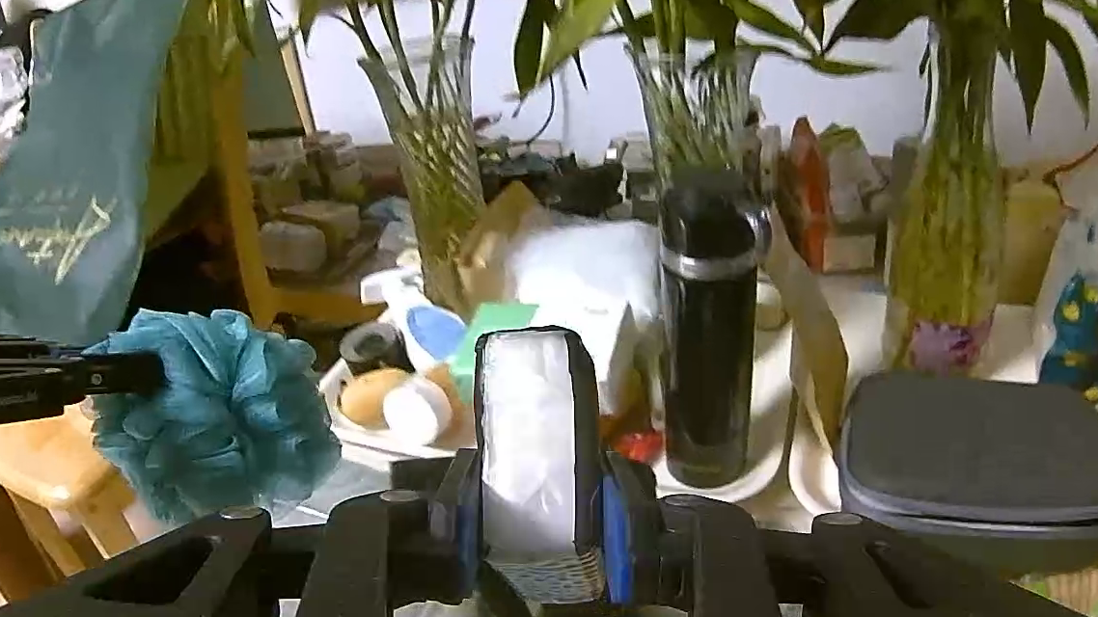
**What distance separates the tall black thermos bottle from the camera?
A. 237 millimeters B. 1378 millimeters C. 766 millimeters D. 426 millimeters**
D.

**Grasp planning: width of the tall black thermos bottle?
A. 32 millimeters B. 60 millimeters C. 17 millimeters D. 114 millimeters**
B.

